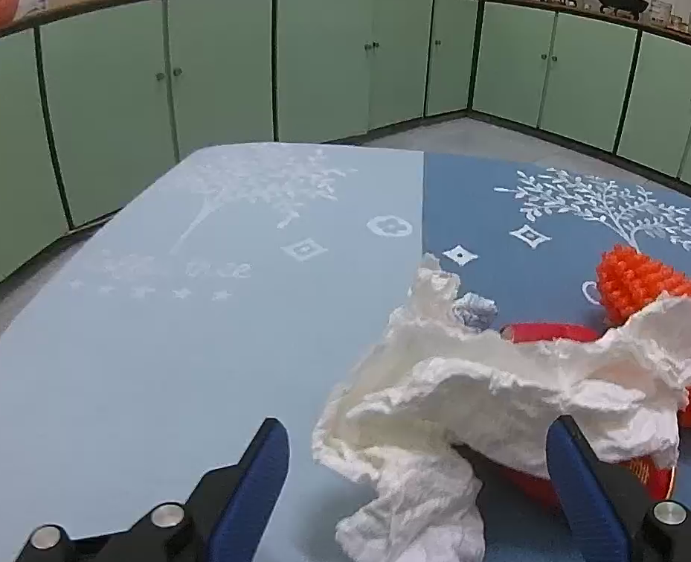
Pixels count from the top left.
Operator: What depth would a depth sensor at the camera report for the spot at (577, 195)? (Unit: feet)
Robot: 1.3 feet.
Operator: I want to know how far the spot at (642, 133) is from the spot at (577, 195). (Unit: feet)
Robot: 6.5 feet.
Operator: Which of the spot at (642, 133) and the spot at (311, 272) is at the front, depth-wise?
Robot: The spot at (311, 272).
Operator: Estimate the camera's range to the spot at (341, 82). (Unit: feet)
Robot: 6.0 feet.
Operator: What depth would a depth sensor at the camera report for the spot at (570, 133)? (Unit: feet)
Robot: 6.9 feet.
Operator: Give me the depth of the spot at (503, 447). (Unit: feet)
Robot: 0.4 feet.
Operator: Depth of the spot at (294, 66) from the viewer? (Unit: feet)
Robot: 5.4 feet.
